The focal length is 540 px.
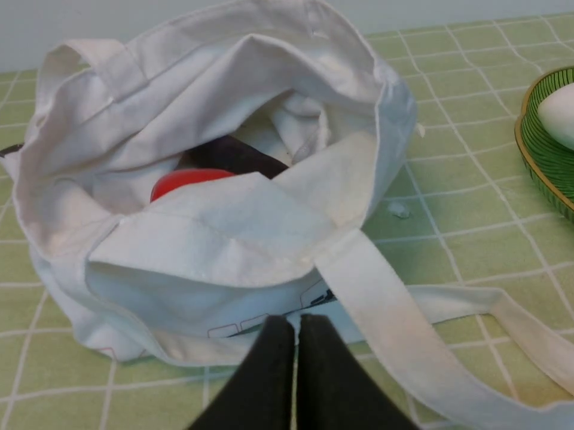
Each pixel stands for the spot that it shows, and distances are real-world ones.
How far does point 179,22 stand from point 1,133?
0.185m

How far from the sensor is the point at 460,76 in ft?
1.452

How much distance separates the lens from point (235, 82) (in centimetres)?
33.2

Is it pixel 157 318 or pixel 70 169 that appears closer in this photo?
pixel 157 318

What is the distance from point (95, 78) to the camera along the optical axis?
30.7 centimetres

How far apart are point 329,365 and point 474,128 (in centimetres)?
33.3

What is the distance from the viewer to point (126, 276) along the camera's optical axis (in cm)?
21.8

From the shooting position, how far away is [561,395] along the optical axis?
0.752ft

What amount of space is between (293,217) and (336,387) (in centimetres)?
14.4

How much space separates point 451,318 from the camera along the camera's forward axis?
260 millimetres

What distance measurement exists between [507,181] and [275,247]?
189 millimetres

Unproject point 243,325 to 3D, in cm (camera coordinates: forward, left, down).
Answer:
(24.5, 2.0, 5.0)

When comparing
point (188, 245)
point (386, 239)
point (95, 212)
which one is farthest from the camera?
point (386, 239)

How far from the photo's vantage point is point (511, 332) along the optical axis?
253 millimetres

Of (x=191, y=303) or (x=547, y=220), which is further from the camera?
(x=547, y=220)

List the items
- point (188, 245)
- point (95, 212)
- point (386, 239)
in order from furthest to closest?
point (386, 239), point (95, 212), point (188, 245)

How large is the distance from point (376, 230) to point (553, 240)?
9.6cm

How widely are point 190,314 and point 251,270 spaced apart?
45 mm

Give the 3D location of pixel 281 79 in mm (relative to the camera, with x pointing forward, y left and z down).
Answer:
(328, 3, -82)

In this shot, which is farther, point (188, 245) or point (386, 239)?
point (386, 239)

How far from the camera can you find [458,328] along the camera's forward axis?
0.845ft

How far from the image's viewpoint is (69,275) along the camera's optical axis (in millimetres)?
206

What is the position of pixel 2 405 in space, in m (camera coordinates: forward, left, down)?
(0.236, 0.125, 0.084)
